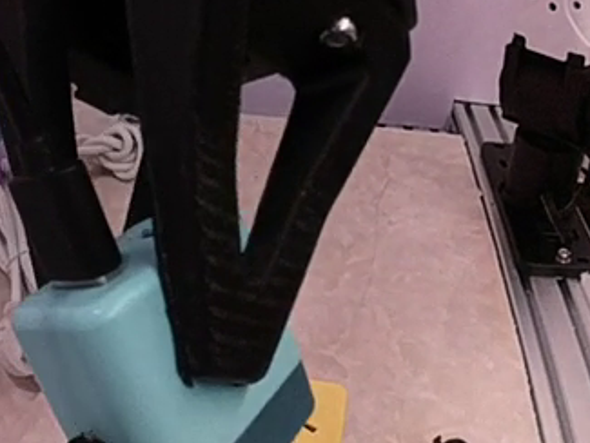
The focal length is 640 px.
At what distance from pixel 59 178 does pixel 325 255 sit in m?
0.384

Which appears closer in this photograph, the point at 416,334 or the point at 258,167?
the point at 416,334

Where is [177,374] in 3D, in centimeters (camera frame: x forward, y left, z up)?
(9.1, 1.7, -2.2)

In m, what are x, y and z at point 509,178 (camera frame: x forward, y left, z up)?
(0.519, -0.180, 0.033)

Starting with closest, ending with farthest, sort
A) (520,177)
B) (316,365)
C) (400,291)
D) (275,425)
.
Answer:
(275,425) → (316,365) → (400,291) → (520,177)

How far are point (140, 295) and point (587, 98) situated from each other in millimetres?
424

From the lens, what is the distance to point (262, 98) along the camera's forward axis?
2.377 ft

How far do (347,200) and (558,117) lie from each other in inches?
7.26

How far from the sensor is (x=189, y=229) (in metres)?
0.088

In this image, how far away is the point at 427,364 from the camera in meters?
0.378

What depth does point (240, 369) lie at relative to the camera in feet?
0.307

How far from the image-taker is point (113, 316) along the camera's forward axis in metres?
0.083

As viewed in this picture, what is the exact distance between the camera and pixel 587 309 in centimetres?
42.1

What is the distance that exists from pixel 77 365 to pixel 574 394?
1.138 feet

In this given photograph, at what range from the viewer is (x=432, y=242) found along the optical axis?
48.5cm

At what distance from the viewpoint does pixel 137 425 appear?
8.6 centimetres

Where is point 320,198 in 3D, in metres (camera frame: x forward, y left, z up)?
(0.109, -0.004, 0.004)

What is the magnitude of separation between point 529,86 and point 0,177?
43.7cm

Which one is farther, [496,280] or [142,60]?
[496,280]

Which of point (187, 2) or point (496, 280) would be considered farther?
point (496, 280)

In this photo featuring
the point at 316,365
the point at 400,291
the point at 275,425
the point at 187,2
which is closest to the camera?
the point at 187,2

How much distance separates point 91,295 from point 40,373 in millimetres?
18

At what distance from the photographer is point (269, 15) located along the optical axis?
0.344 feet
